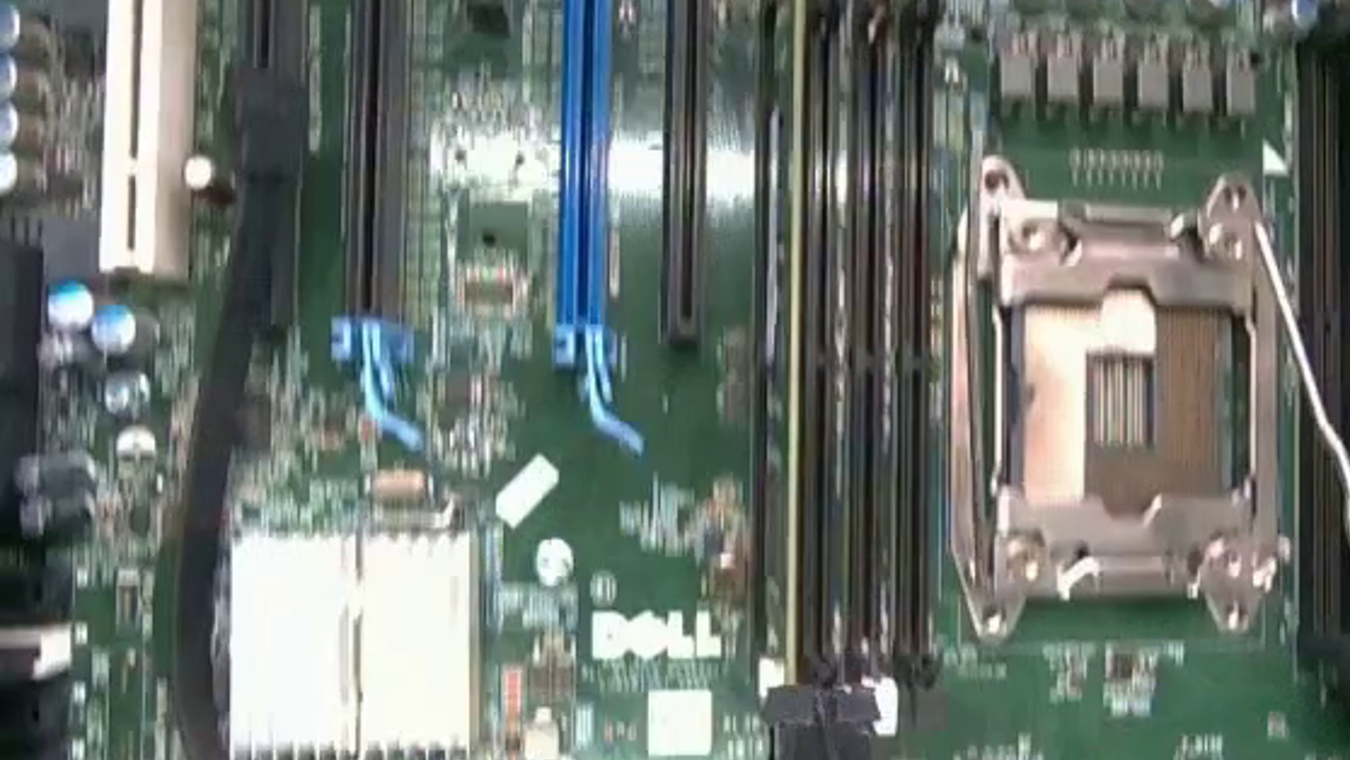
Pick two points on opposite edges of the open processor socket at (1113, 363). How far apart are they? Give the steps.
True span ≈ 8.4 cm
Opposite edges: (1110, 206), (1118, 596)
Apparent span = √((1118 − 1110)² + (596 − 206)²) = 390 px
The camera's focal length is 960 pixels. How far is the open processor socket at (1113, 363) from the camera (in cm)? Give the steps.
Depth = focal length × true span ÷ apparent span = 960 × 8.4 ÷ 390 = 20.7 cm
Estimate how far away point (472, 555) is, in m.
0.188
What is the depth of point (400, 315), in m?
0.191
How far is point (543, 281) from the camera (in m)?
0.195
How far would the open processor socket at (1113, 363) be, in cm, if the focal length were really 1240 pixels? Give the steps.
Depth = focal length × true span ÷ apparent span = 1240 × 8.4 ÷ 390 = 26.7 cm
